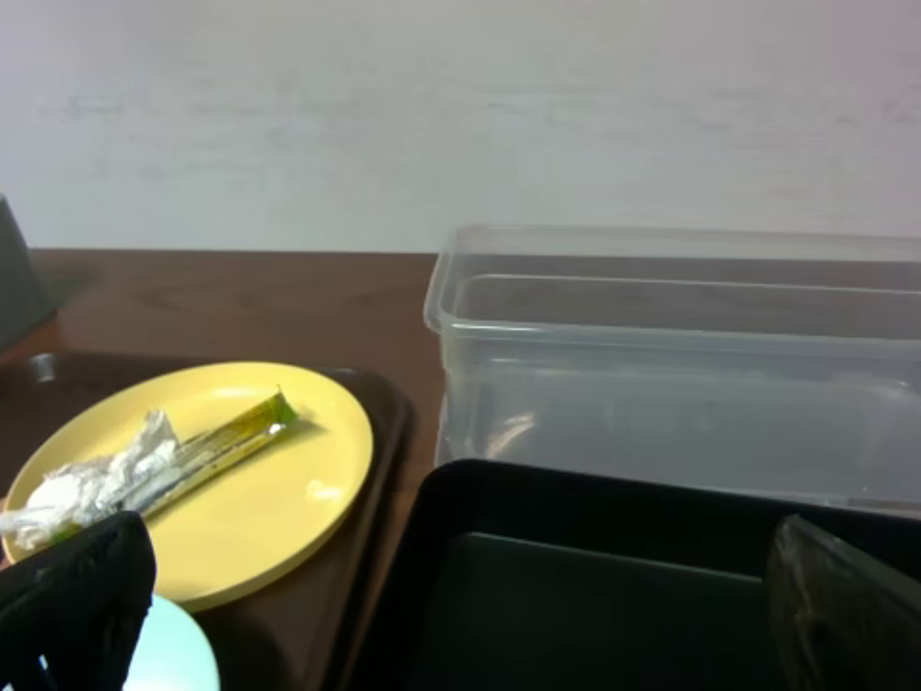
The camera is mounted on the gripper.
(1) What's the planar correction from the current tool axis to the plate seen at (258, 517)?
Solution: 4 inches left, 6 inches down
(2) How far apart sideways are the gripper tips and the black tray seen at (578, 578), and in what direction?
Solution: 2 inches right
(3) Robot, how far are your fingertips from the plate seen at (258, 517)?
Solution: 10 inches
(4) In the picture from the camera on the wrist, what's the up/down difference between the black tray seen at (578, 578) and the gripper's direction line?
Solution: 6 inches down
